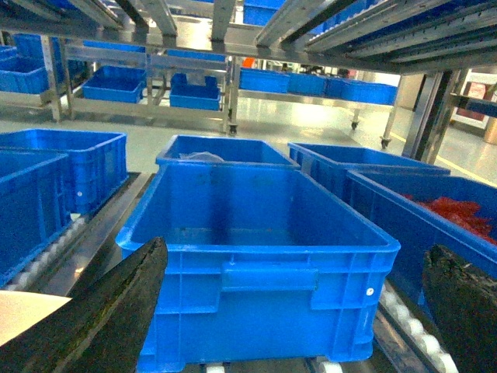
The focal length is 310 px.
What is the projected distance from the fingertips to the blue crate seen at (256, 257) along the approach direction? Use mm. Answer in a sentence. Measured along the approach axis, the fingertips are short of the blue crate seen at (256, 257) by 175 millimeters.
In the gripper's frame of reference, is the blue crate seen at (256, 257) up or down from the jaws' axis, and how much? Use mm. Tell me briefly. It's 157 millimeters down.
